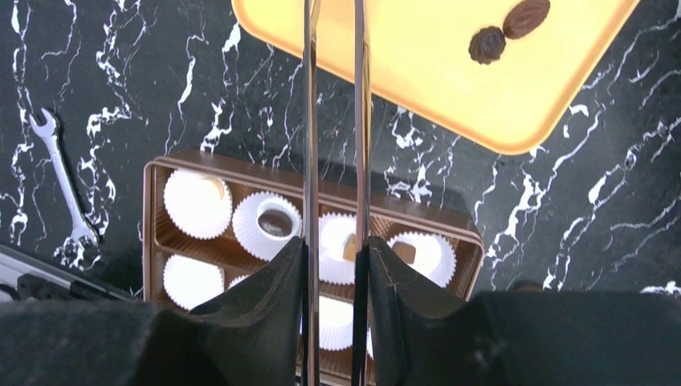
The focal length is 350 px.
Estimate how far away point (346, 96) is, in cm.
33.2
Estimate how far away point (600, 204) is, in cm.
32.3
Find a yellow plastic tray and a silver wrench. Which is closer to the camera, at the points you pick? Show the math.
Yellow plastic tray: at (499, 102), depth ~ 30.8 cm
Silver wrench: at (46, 132), depth ~ 39.3 cm
Comparison: 30.8 < 39.3
Answer: yellow plastic tray
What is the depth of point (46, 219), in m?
0.439
